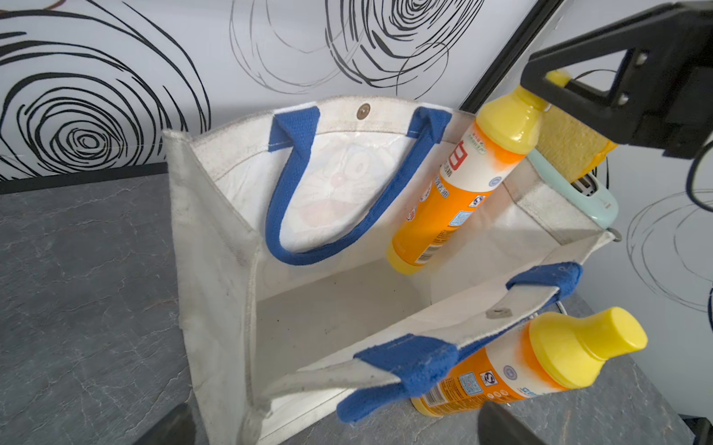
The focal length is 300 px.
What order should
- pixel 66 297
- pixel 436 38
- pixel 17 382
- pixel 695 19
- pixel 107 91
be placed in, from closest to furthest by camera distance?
pixel 695 19, pixel 17 382, pixel 66 297, pixel 107 91, pixel 436 38

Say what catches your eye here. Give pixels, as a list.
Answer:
- shopping bag (209, 251)

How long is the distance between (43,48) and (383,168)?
1.162ft

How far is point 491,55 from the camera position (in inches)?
27.44

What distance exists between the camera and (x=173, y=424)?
0.076 m

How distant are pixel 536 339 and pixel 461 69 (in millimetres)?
594

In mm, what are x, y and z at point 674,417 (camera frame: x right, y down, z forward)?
(556, 322, 547)

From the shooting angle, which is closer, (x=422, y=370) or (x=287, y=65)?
(x=422, y=370)

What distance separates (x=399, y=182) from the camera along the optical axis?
12.94 inches

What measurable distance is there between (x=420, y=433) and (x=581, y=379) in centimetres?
19.9

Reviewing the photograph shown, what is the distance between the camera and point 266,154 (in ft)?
0.689

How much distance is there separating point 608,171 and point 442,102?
35.0cm

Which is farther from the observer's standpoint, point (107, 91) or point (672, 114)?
point (107, 91)

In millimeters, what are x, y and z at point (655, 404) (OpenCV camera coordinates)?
(522, 300, 547)

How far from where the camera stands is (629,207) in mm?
609

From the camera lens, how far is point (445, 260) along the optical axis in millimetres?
408

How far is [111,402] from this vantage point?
0.249 metres

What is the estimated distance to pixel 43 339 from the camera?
254 millimetres
